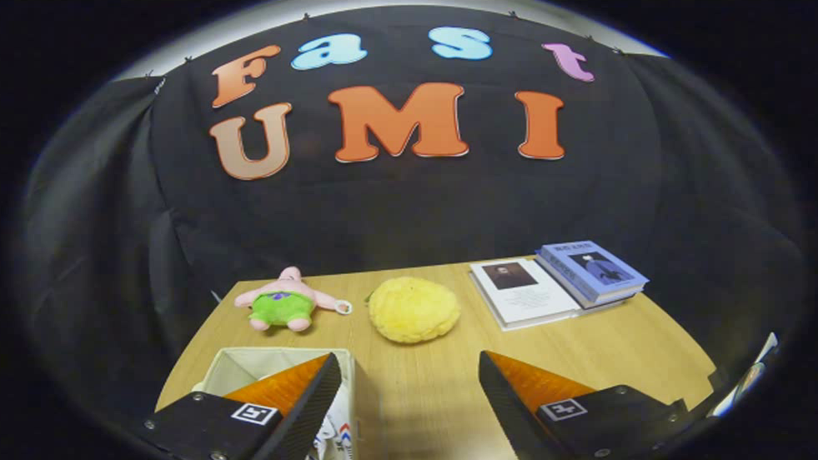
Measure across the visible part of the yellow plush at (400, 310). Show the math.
Real size: about 16.4 cm
Edges: (369, 310), (459, 310)
Size in the image = 459 - 369 = 90 px
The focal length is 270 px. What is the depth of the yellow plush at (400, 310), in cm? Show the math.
Depth = focal length * real size / size in the image = 270 * 16.4 / 90 = 49.2 cm
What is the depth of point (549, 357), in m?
0.435
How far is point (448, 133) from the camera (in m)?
0.678
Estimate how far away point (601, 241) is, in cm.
87.2
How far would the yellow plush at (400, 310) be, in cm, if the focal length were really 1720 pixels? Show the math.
Depth = focal length * real size / size in the image = 1720 * 16.4 / 90 = 313.4 cm
